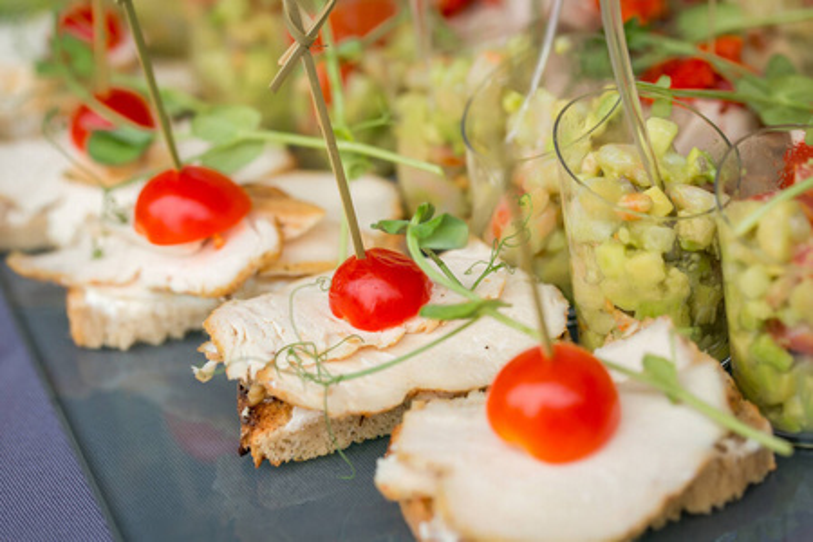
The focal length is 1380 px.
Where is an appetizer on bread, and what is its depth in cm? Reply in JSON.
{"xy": [197, 270], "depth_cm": 34.6}
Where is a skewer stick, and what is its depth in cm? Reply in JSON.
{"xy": [526, 257], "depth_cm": 24.8}
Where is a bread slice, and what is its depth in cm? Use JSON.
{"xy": [353, 351], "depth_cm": 29.7}
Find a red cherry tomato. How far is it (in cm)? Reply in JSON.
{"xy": [555, 403], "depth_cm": 25.1}
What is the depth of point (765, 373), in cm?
27.1
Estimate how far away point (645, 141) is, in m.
0.283
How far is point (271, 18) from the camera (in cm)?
42.5
